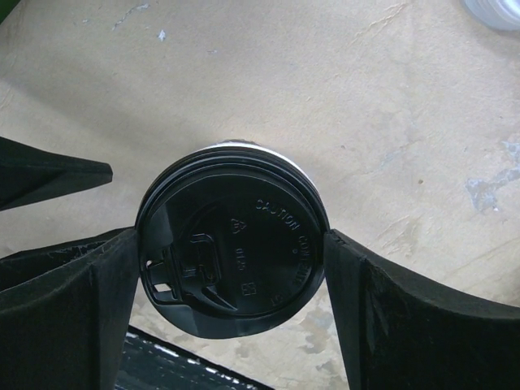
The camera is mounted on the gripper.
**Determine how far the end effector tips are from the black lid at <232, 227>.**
Roughly 0.4 centimeters.

